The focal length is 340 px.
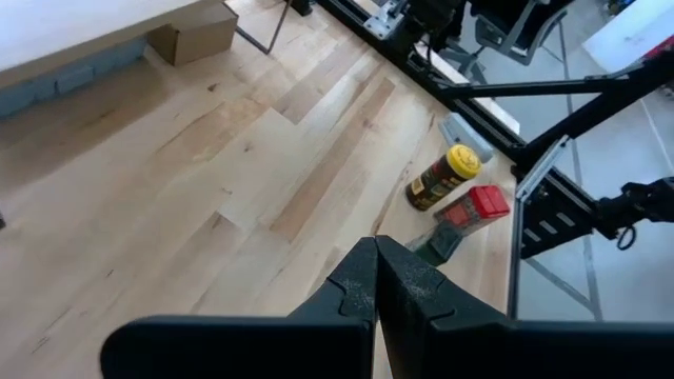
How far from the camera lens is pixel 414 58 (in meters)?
0.725

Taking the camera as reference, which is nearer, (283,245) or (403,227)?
(283,245)

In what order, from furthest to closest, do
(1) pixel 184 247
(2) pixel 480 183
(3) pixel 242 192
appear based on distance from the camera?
1. (2) pixel 480 183
2. (3) pixel 242 192
3. (1) pixel 184 247

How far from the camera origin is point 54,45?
21.1cm

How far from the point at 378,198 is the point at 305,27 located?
0.360 metres

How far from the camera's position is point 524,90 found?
0.649 m

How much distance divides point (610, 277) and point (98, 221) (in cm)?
289.0

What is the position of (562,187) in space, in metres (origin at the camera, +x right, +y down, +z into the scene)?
(0.498, -0.010, 0.753)

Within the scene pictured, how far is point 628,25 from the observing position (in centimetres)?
432.0

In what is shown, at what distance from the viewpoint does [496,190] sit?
495 millimetres

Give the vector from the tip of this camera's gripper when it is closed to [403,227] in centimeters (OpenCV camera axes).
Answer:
(8.2, 3.1, 37.4)

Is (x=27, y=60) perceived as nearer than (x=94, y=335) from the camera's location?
Yes

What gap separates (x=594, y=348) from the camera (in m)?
0.035

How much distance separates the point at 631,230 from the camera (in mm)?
767

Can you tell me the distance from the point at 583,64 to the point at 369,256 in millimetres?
5731

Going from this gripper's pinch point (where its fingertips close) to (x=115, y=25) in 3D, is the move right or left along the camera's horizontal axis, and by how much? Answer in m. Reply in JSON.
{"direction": "left", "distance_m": 0.170}

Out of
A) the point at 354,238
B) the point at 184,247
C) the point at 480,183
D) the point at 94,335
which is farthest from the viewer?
the point at 480,183

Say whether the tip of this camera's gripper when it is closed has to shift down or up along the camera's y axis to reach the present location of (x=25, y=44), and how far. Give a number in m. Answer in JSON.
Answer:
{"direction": "up", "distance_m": 0.108}

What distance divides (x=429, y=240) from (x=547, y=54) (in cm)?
486.2

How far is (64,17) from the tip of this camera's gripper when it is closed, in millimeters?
263

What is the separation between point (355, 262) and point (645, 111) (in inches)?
256.44

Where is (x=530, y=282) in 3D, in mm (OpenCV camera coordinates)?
(1043, 492, 1846)

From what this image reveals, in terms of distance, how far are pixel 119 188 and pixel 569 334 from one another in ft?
1.237

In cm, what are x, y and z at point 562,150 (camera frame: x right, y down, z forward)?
(44.4, -8.4, 67.0)

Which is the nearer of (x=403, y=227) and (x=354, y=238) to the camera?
(x=354, y=238)

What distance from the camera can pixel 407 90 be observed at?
0.683 m

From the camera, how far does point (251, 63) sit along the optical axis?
506 millimetres
